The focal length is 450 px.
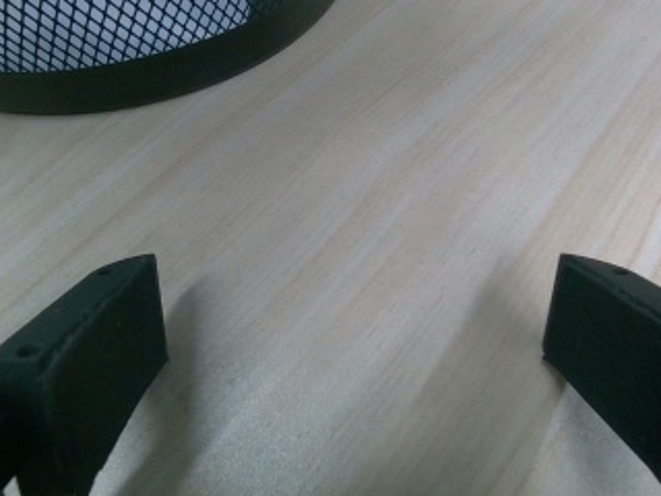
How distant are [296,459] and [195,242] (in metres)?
0.064

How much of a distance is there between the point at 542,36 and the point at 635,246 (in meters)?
0.094

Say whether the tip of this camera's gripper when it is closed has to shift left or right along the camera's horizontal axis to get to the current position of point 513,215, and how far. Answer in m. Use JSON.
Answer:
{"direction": "right", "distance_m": 0.049}

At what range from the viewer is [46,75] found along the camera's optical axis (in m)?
0.137

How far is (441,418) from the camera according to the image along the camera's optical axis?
10.4cm

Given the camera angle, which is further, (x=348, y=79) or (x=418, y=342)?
(x=348, y=79)

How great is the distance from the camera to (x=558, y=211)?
135 millimetres

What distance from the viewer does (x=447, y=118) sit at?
15.3 centimetres

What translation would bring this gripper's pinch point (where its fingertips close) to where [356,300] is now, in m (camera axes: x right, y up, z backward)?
(0.002, -0.006, -0.005)

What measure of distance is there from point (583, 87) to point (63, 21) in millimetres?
183

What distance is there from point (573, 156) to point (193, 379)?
0.434ft

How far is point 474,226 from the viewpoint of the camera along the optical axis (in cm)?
13.2

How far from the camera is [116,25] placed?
15.6cm

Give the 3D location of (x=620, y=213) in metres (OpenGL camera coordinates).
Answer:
(0.085, 0.010, -0.135)

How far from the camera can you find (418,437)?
0.335 feet

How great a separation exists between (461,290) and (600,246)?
1.70 inches

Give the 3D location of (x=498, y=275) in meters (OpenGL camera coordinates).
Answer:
(0.046, -0.008, -0.124)

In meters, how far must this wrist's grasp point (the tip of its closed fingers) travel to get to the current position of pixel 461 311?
0.031

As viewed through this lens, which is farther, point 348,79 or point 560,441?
point 348,79

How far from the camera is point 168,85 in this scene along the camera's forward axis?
15.0cm

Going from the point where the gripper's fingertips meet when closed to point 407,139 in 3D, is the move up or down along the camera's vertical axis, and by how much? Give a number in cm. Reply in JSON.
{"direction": "up", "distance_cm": 4.3}

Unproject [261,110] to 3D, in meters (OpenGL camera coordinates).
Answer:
(-0.024, 0.047, -0.152)

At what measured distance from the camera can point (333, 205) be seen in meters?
0.134

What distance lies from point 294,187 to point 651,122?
0.401ft
